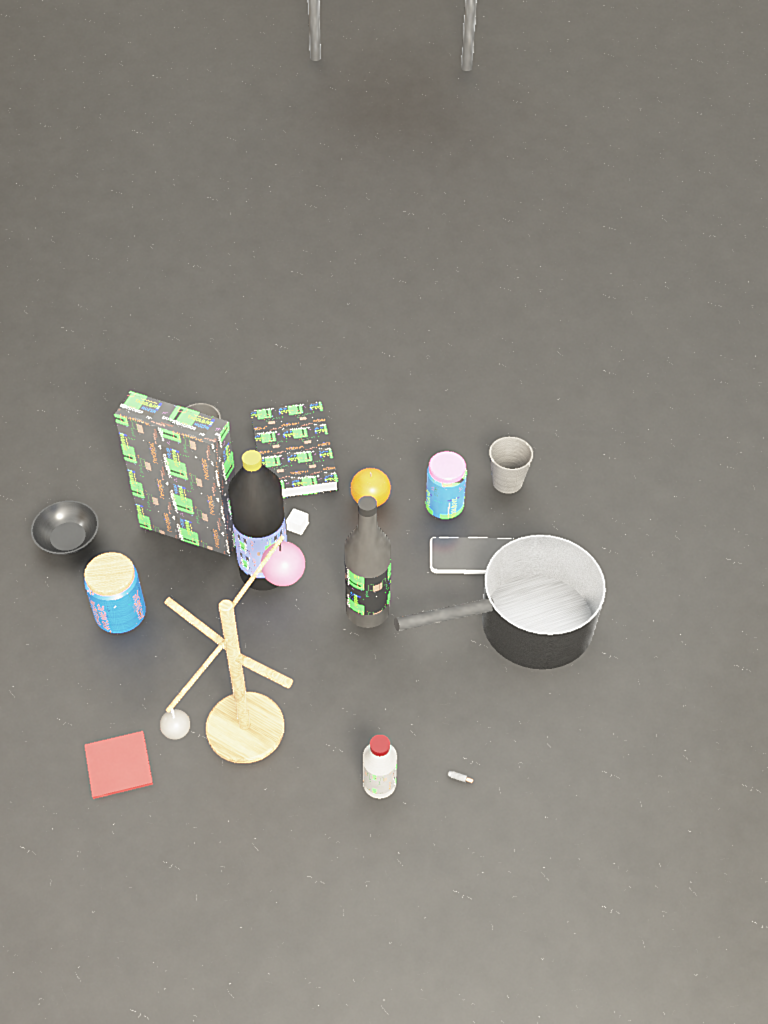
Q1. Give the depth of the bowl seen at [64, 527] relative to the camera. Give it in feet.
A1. 7.8 ft.

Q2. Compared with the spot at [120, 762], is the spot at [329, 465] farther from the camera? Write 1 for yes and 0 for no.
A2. 1

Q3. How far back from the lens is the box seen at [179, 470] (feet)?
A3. 7.2 ft.

